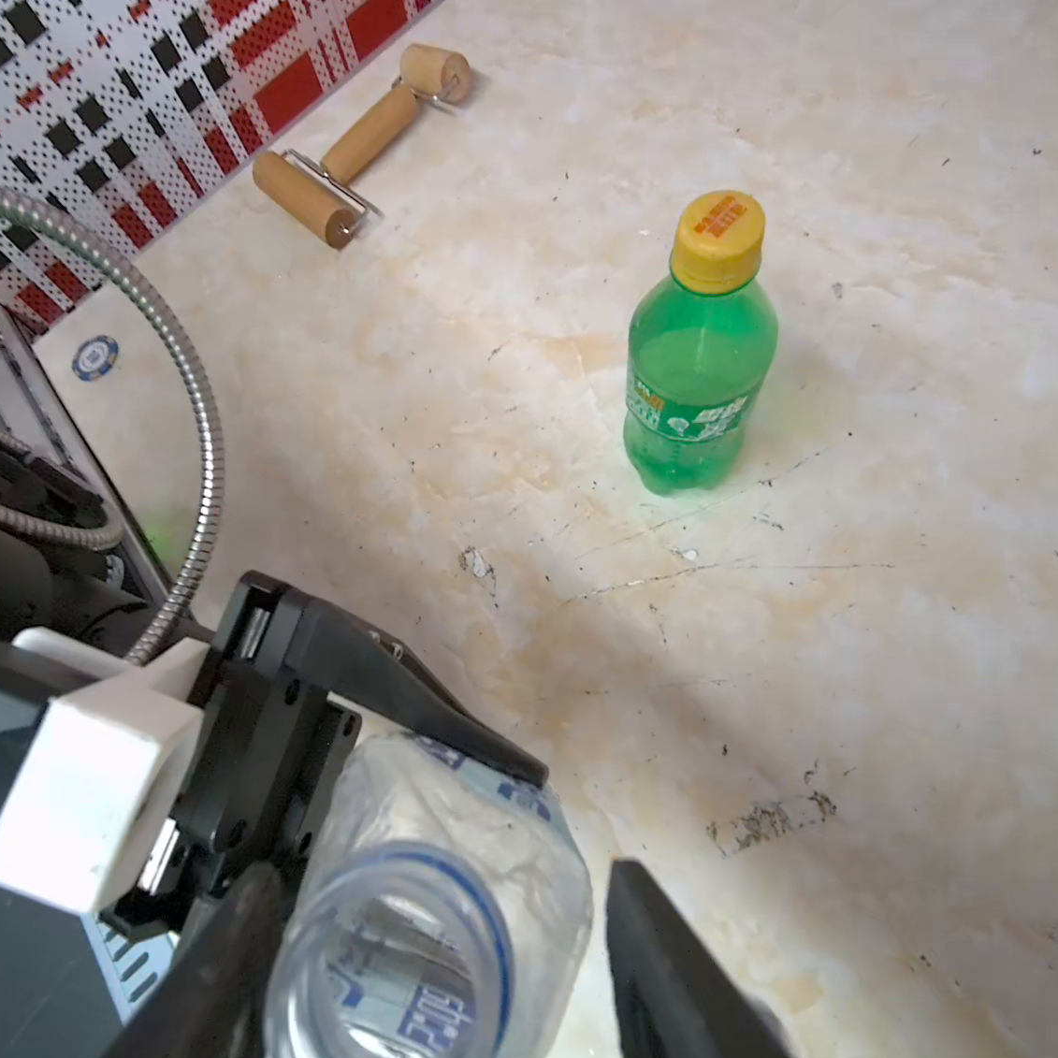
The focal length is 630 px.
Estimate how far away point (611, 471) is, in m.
0.376
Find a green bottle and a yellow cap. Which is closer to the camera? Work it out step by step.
Green bottle: at (703, 321), depth ~ 25.0 cm
Yellow cap: at (716, 259), depth ~ 22.6 cm
Depths: 22.6 < 25.0
Answer: yellow cap
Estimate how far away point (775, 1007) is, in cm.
27.2
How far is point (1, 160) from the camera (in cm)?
50.5
